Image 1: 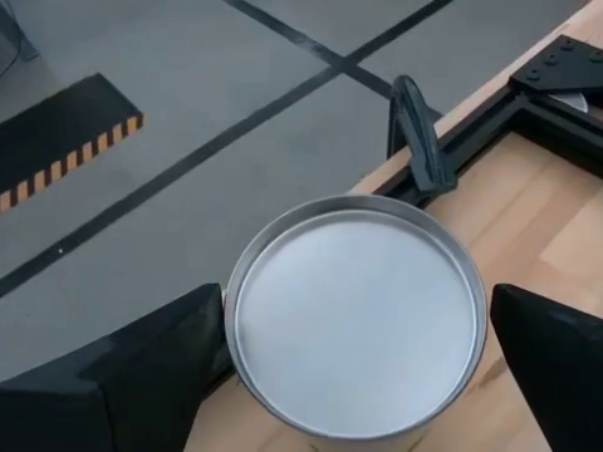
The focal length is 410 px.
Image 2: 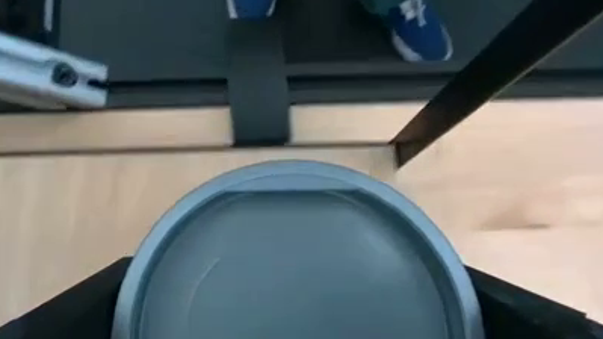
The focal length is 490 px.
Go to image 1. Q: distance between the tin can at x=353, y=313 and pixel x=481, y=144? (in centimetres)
18.3

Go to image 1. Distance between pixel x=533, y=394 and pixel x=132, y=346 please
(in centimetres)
8.3

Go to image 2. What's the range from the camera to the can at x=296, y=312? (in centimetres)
8.9

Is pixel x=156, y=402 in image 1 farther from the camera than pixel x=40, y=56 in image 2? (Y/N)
N

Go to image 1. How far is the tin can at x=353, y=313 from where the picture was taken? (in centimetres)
10.7

